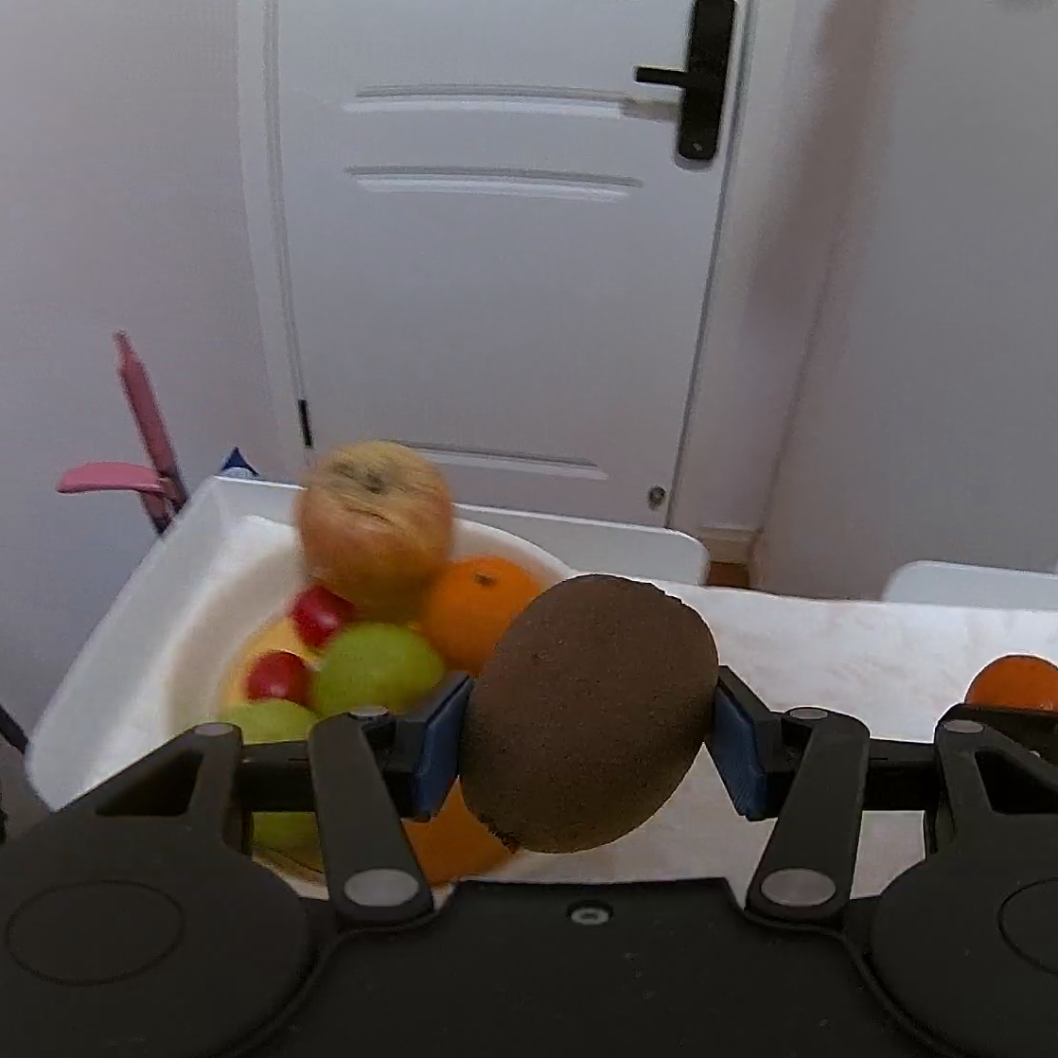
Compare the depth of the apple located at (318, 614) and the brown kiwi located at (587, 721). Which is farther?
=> The apple is further away.
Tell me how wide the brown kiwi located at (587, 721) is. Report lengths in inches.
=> 1.7 in or so.
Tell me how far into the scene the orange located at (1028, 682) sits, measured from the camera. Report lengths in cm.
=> I'd estimate 17.2 cm.
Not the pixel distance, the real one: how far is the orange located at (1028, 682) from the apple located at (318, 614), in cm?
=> They're about 27.6 cm apart.
